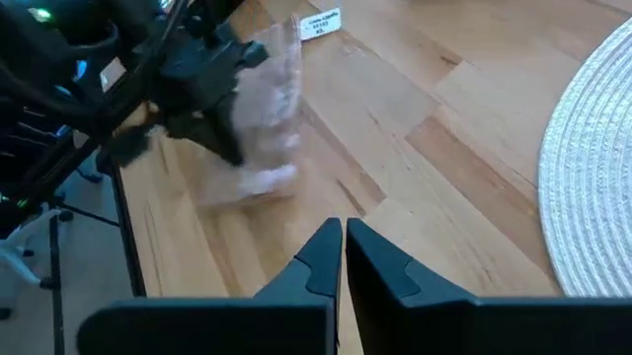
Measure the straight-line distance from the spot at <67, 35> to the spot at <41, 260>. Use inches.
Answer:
86.5
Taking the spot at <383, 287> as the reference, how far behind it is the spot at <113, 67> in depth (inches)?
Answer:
20.1
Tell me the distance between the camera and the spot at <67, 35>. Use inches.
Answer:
8.4
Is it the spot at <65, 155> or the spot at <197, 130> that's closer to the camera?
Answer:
spot at <197, 130>
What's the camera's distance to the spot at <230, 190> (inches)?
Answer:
13.9
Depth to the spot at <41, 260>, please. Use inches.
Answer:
71.3
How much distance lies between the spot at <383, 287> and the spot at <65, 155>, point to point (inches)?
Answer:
24.6
